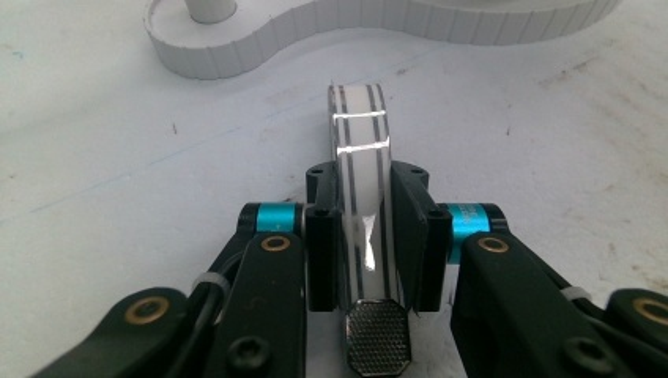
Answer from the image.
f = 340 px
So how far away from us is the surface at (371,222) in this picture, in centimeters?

Depth: 8.8 centimeters.

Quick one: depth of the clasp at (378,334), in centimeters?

7.8 centimeters or so.

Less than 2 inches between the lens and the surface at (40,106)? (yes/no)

no

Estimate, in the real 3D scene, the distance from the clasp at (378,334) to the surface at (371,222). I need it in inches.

Close to 1.1 inches.

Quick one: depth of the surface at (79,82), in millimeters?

Roughly 146 millimeters.

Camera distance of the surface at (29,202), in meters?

Maybe 0.116 meters.

